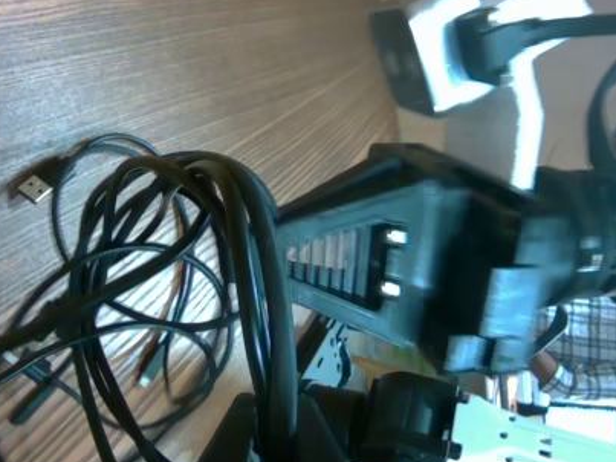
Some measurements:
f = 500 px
**Between point (9,130) and point (528,448), which is nearer the lens?**
point (9,130)

**Depth to point (436,178), please.**
180 mm

**Range to point (171,442)?**
352 mm

**Estimate the camera's range to point (359,240).**
191 mm

**depth from camera for point (266,153)**
473 mm

